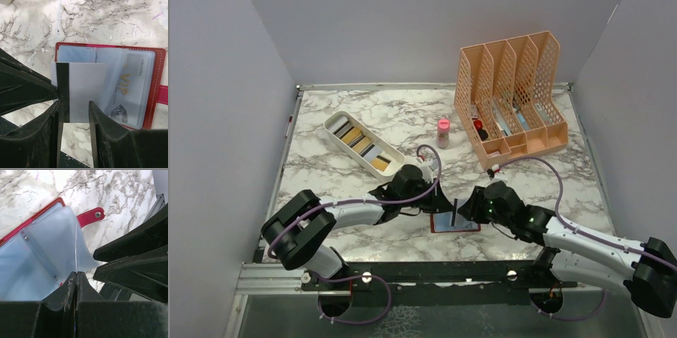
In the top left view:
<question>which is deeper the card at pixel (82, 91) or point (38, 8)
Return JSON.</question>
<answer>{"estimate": "point (38, 8)"}</answer>
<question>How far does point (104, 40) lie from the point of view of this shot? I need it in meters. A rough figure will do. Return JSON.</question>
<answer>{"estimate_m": 0.20}</answer>
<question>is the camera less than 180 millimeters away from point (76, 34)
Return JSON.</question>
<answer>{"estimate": false}</answer>
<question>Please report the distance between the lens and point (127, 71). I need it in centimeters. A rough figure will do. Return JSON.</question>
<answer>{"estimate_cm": 19}</answer>
